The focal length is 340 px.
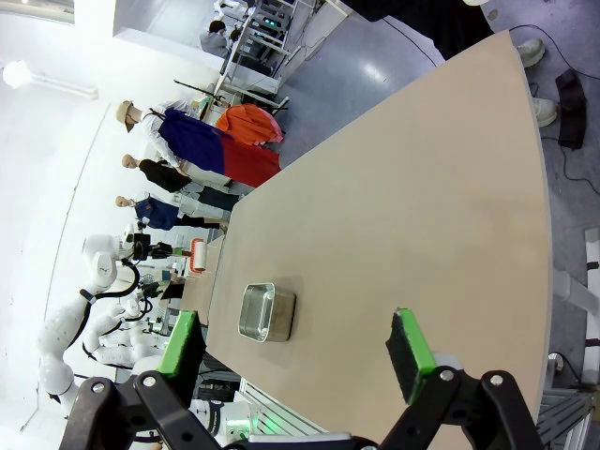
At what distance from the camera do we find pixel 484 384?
8.5 cm

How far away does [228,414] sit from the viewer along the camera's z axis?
0.994m

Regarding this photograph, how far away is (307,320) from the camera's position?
0.643 m

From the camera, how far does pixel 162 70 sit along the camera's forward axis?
12.282 feet

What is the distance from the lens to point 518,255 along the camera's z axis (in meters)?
0.307

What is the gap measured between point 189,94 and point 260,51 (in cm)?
114.4

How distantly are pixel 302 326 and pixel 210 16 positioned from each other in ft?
15.279

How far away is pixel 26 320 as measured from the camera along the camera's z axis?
10.703ft

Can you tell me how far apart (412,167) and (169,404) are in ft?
1.594

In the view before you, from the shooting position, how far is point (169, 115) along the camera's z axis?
2.270 meters

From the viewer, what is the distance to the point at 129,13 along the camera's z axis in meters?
3.294

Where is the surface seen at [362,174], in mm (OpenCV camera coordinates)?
(112, -104, 612)

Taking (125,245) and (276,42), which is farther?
(276,42)

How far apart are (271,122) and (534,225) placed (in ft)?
11.584

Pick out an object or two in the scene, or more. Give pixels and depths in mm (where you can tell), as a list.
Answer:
- pan [267,312]
- table [394,187]: 521 mm

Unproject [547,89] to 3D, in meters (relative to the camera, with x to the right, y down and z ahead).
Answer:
(1.026, -0.593, 1.062)

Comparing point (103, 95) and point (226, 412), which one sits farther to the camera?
point (103, 95)

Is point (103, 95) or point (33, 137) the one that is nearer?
point (33, 137)
